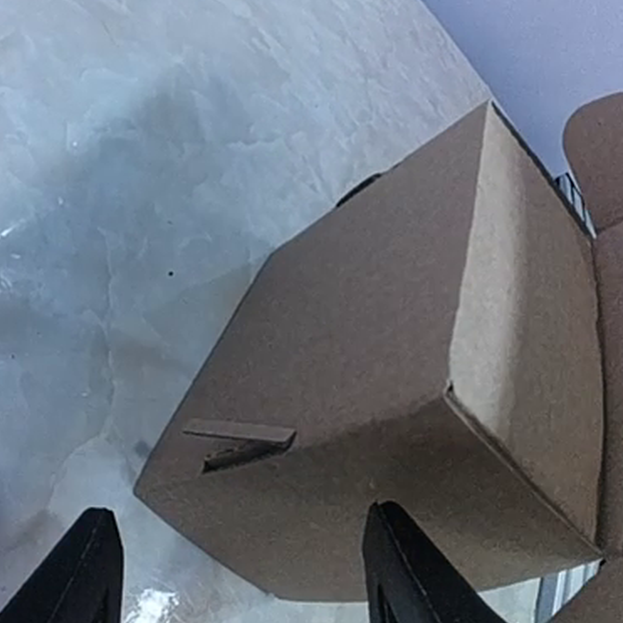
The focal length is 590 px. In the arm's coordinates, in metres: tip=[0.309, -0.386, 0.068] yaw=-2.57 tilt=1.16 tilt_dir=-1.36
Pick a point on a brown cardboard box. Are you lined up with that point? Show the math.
Brown cardboard box: at (417, 358)
Going straight down, the gripper lands at: (93, 542)
Offset right in the image ≈ 0.011 m
Offset up in the image ≈ 0.024 m
Image right, in the arm's axes = (cos(yaw), sin(yaw)) = (cos(-2.57), sin(-2.57)) = (-0.841, -0.541)
Image up, in the arm's axes = (-sin(yaw), cos(yaw)) = (0.541, -0.841)
Move = offset right × image right + offset up × image up = 0.011 × (-0.841, -0.541) + 0.024 × (0.541, -0.841) = (0.004, -0.026) m
Goal = tip + move = (0.309, -0.386) + (0.004, -0.026) = (0.313, -0.412) m
Length of the move = √(0.004² + (-0.026)²) = 0.026 m
Lined up (within 0.02 m)? 0.026 ≥ 0.02, so no
